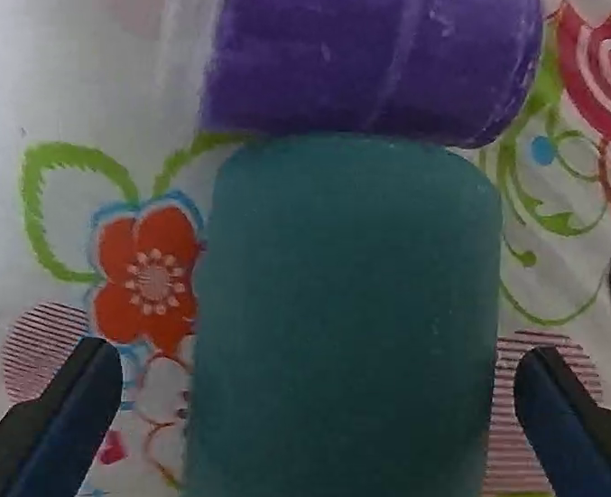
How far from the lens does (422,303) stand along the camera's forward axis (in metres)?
0.096

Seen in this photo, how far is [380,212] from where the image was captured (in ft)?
0.314

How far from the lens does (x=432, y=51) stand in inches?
4.07

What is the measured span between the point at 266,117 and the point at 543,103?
10.1 centimetres

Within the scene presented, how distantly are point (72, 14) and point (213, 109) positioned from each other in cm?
8.4

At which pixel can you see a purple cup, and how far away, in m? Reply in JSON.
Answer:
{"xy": [372, 14], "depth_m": 0.096}

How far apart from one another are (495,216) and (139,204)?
0.093m

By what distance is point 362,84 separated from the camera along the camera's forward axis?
0.344 feet

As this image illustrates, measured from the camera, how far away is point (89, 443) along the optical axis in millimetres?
96

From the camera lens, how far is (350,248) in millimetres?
95

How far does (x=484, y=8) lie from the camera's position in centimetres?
10.3

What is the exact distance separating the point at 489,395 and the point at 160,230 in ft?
0.308

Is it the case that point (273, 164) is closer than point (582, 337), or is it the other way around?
point (273, 164)

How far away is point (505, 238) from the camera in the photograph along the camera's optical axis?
15.6cm

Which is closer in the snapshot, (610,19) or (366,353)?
(366,353)

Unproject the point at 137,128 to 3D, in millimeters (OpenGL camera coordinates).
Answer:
(-48, 33, -149)

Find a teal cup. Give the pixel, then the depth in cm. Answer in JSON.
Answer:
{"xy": [345, 377], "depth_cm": 9.3}

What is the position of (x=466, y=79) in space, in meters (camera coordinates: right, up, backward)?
(0.034, 0.035, -0.109)
